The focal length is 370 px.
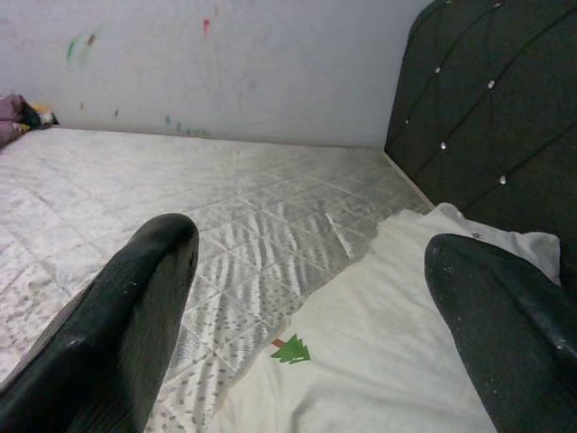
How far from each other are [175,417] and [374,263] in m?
0.33

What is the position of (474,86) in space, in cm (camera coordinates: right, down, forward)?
(44.5, -31.2, 87.8)

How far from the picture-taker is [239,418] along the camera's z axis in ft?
1.22

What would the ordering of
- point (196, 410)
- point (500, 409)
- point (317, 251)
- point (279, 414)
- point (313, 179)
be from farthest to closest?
point (313, 179)
point (317, 251)
point (196, 410)
point (279, 414)
point (500, 409)

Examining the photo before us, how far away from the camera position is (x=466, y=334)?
8.5 centimetres

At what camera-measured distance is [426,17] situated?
1.15 metres

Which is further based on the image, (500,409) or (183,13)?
(183,13)

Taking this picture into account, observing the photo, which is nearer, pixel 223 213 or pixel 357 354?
pixel 357 354

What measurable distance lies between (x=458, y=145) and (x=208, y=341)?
76.8cm

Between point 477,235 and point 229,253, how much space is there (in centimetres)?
46.3

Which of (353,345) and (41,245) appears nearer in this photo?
(353,345)

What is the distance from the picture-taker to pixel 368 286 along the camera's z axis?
481 mm

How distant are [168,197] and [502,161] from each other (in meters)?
0.79

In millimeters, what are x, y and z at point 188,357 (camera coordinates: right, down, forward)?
(-146, 205, 526)

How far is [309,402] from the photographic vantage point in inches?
13.90

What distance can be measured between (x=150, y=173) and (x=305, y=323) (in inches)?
30.82

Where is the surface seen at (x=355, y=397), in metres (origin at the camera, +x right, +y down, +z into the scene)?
(0.062, 0.173, 0.347)

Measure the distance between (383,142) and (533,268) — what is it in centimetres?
142.4

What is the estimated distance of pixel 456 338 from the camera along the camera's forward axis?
0.09 metres

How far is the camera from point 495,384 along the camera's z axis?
0.07 m

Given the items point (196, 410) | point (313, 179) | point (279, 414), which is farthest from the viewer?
point (313, 179)

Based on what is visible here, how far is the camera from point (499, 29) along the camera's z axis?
0.81 m

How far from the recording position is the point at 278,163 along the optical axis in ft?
4.00
